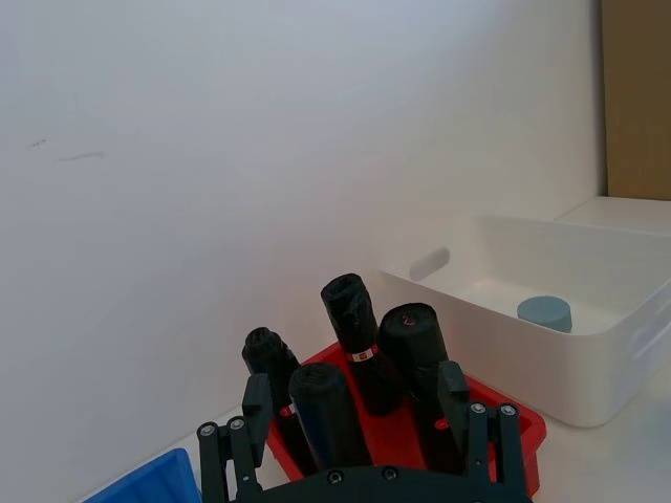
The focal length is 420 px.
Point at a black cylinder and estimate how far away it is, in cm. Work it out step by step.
Pixel: (320, 393)
Edges: (301, 427), (355, 408)
Size in pixels = sqrt((355 - 301)**2 + (427 - 408)**2) = 57 px
Physical size ~ 3.9 cm
Distance = focal length * physical size / size in pixels = 420 * 3.9 / 57 = 28.7 cm
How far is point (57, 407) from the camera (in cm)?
43.9
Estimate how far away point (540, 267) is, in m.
0.55
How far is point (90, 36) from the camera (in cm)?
40.0
